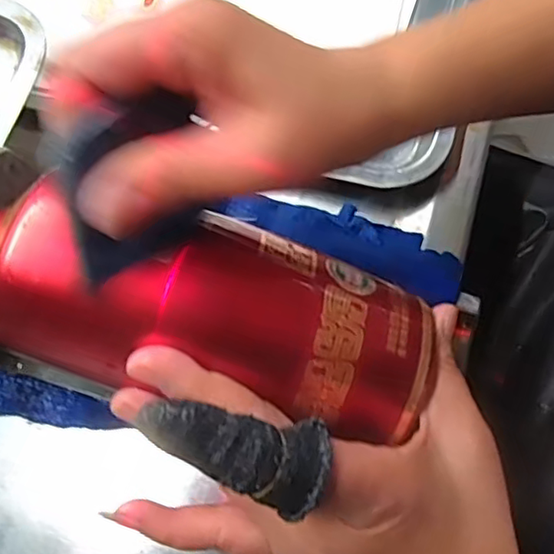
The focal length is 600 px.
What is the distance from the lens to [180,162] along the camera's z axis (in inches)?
7.60

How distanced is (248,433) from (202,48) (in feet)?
0.387

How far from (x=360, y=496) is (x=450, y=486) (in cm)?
3.9

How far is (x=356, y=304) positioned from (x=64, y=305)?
111 millimetres

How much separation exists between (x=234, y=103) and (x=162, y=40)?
0.030m

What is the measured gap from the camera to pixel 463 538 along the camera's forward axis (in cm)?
21.7

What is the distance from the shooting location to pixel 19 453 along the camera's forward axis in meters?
0.334

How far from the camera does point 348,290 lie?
0.238 meters

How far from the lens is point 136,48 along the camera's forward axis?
17.9 cm

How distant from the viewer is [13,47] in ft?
1.118

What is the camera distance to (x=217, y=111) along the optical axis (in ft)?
0.640

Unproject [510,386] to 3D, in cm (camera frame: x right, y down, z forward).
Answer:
(15.0, 6.9, 38.9)

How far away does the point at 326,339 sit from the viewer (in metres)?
0.227

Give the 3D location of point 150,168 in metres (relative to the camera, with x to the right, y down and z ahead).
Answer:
(-0.041, -0.036, 0.192)

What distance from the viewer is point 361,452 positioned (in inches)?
7.92

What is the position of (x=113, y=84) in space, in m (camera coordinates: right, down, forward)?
(-0.051, -0.060, 0.183)
